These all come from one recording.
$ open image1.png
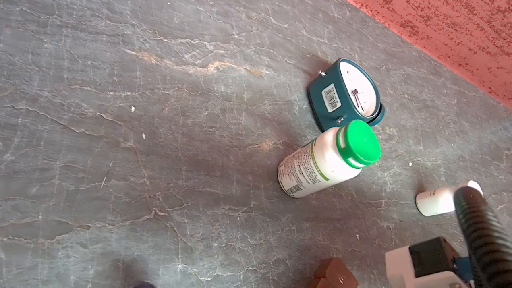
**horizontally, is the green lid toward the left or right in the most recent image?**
right

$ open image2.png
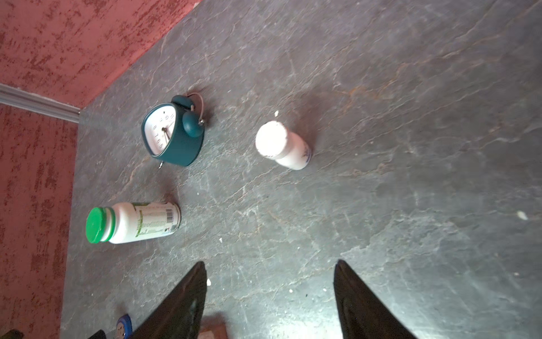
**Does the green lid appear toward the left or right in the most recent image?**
left

